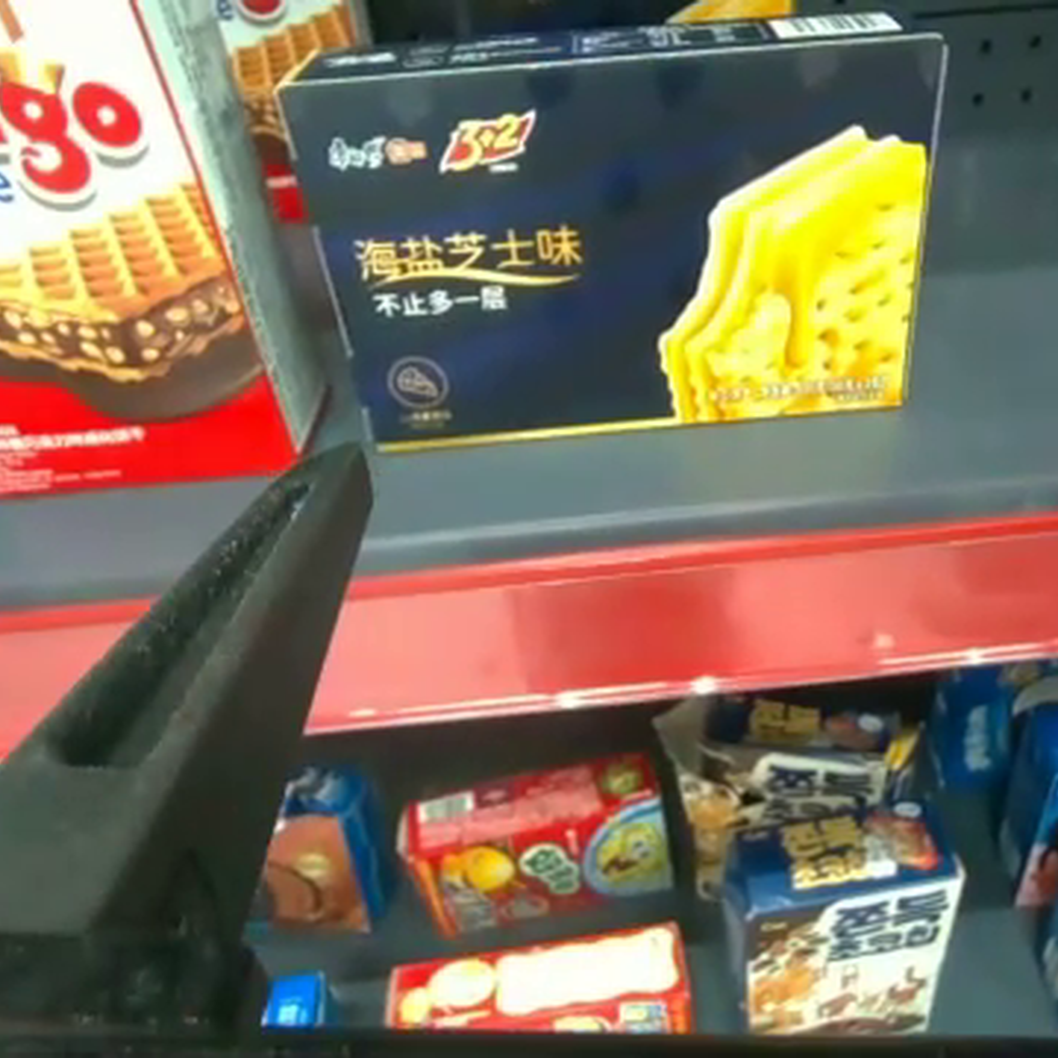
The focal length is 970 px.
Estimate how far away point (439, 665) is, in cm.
24.5
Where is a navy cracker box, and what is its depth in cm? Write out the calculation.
Location: (618, 204)
Edge pixels: (321, 253), (925, 204)
Size in pixels = √((925 − 321)² + (253 − 204)²) = 606 px
Physical size ≈ 15.4 cm
Distance = focal length × physical size ÷ size in pixels = 970 × 15.4 ÷ 606 = 24.7 cm
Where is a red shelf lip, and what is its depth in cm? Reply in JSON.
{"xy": [756, 612], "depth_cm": 24.8}
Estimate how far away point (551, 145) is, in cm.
22.9
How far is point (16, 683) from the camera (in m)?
0.235
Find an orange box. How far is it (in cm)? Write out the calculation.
Location: (539, 841)
Edge pixels: (410, 870), (663, 818)
Size in pixels = √((663 − 410)² + (870 − 818)²) = 258 px
Physical size ≈ 14.4 cm
Distance = focal length × physical size ÷ size in pixels = 970 × 14.4 ÷ 258 = 54.1 cm
